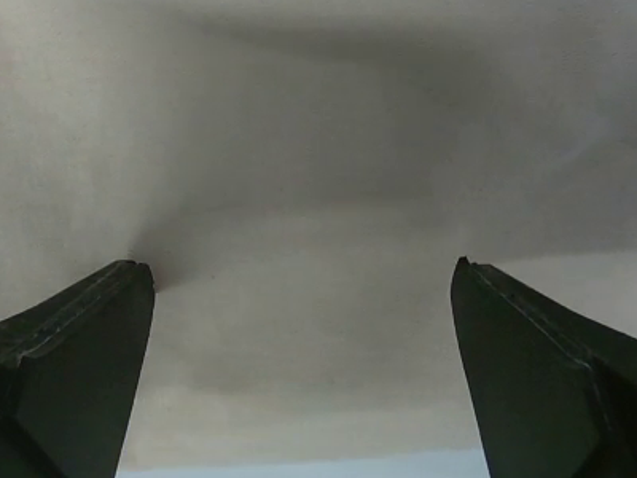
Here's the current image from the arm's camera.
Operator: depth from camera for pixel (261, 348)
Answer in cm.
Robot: Looks like 19.4 cm.
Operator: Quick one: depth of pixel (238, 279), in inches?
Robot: Roughly 6.9 in from the viewpoint.
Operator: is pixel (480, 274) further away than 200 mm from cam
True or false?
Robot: false
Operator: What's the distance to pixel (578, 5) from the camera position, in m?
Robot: It's roughly 0.120 m from the lens.
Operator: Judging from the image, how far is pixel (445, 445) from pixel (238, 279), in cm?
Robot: Around 9.9 cm, point to point.
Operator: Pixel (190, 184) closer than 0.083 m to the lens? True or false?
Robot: false
